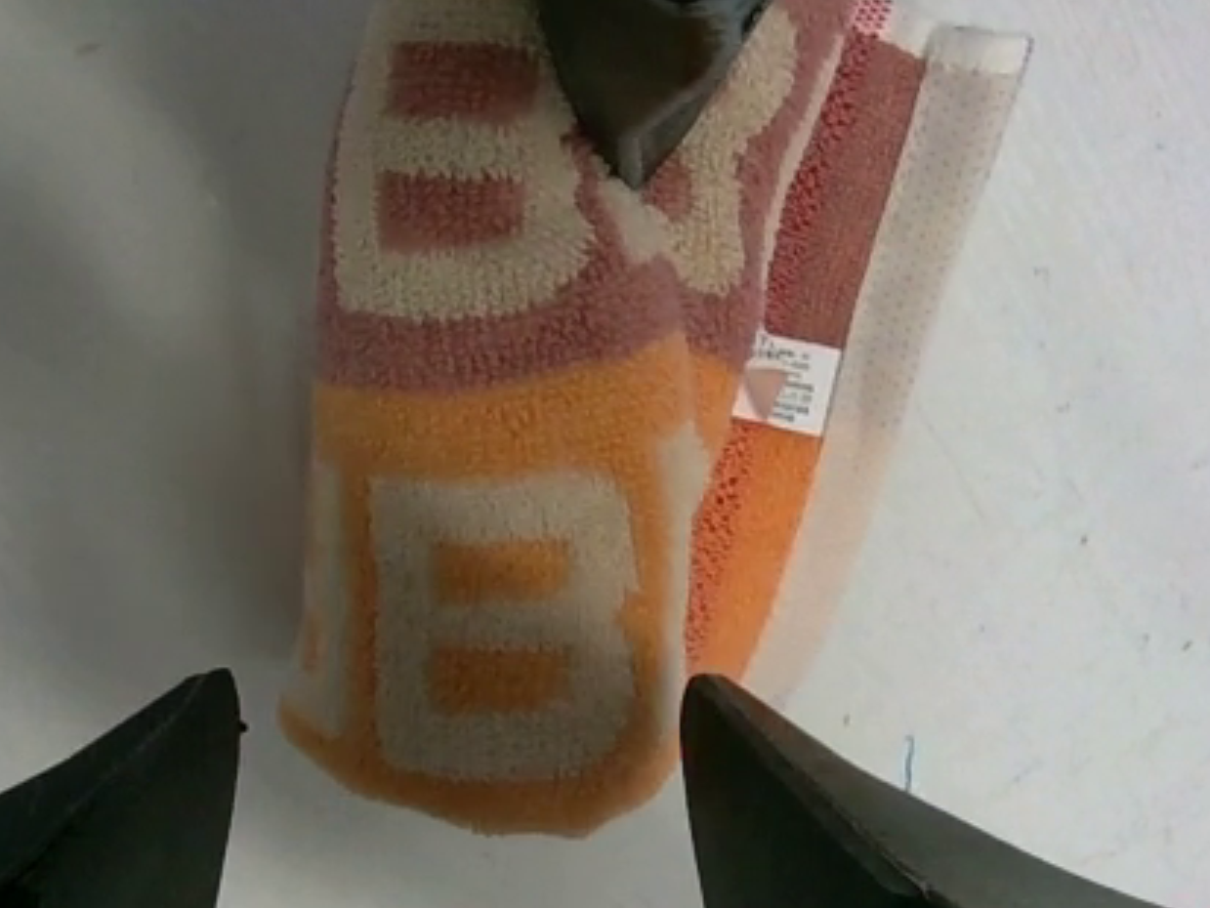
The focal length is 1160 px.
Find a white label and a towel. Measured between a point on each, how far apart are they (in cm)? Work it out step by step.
White label: at (807, 364), depth ≈ 19.7 cm
Towel: at (610, 408), depth ≈ 14.1 cm
Gap in the image plane ≈ 4.3 cm
Depth gap = 19.7 − 14.1 = 5.6 cm
Distance = √(gap in the image plane² + depth gap²) = √(4.3² + 5.6²) = 7.1 cm
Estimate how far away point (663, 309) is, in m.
0.14
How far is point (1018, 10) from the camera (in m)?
0.21
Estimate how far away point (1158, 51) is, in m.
0.22
